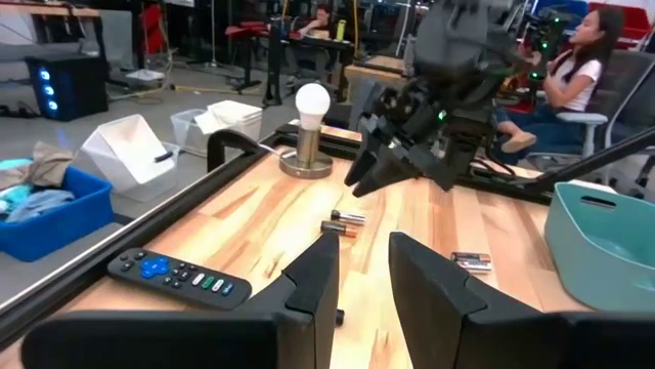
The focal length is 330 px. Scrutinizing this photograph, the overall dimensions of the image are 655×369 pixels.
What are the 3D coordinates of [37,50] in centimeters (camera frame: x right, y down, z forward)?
(-260.4, -121.6, 291.2)

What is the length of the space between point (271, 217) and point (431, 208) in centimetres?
27.1

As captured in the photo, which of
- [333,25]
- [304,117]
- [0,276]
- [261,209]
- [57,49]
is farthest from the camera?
[333,25]

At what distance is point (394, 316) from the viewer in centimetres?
34.3

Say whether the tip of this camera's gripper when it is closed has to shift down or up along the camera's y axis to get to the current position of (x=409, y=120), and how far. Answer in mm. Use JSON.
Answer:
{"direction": "up", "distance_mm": 90}

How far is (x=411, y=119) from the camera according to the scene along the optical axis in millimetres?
350

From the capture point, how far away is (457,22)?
301 millimetres

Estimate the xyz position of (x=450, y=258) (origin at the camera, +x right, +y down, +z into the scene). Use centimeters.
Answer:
(16.0, 9.4, 43.9)

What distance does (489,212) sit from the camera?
1.906 feet

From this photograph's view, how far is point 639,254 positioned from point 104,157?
231.7cm

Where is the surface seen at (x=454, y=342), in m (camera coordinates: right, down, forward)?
(0.022, 0.027, 0.058)

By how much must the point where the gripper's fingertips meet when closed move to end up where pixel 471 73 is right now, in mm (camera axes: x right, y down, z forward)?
(119, -124, 193)

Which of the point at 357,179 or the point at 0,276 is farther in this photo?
the point at 0,276

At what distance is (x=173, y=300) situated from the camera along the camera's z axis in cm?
32.4

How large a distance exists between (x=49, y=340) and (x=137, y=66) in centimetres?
485.5

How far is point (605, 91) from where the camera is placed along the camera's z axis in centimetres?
221.8

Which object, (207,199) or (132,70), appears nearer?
(207,199)

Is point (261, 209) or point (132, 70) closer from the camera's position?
point (261, 209)

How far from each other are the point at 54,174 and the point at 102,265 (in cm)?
195.4

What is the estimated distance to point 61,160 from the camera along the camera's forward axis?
184.5 centimetres

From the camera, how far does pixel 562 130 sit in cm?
217.5

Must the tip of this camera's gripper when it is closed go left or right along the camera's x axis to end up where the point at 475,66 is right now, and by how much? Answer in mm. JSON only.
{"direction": "right", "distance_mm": 121}

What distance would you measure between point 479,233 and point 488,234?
1.5cm

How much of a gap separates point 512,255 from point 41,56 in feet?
12.16

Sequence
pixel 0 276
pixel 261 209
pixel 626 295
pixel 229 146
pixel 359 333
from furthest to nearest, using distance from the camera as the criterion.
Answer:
pixel 0 276 > pixel 229 146 > pixel 261 209 > pixel 626 295 > pixel 359 333

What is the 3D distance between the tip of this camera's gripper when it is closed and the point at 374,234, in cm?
37.2

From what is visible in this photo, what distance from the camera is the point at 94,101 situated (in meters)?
3.05
